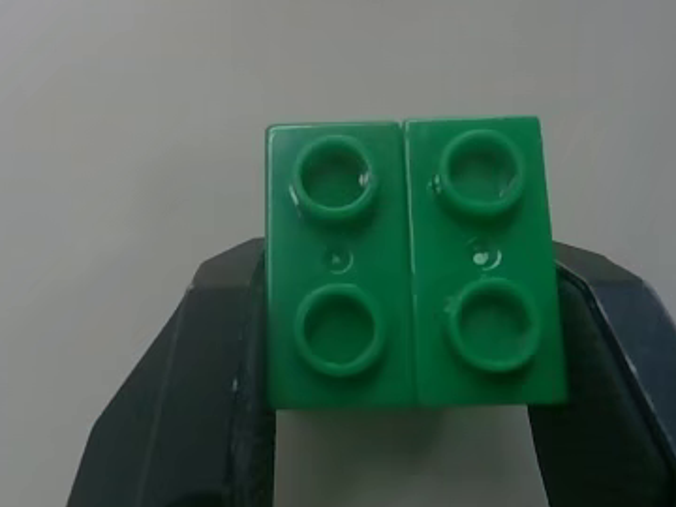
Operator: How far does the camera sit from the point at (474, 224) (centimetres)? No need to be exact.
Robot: About 8 centimeters.
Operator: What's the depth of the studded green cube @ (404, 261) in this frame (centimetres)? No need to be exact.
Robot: About 8 centimeters.
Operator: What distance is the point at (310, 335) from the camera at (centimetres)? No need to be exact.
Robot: About 8 centimeters.
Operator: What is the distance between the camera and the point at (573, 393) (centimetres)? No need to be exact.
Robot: About 8 centimeters.
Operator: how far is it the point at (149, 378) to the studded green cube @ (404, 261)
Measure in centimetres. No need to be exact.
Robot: About 3 centimeters.
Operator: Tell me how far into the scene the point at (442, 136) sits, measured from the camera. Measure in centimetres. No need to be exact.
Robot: About 8 centimeters.
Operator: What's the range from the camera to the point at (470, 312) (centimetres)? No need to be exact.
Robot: About 8 centimeters.
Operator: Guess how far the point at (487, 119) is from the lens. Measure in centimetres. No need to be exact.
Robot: About 8 centimeters.
